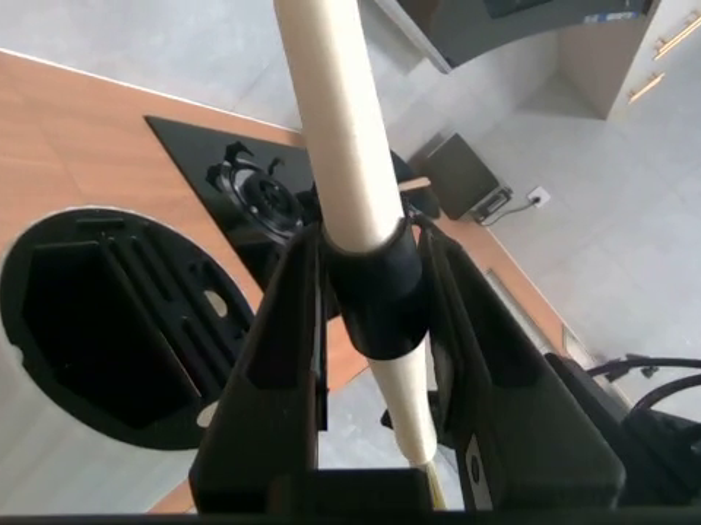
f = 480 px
the point at 627,130 camera depth ... 1.881 m
camera depth of the point at 34,51 ... 0.613 m
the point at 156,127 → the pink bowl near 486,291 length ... no pink bowl visible
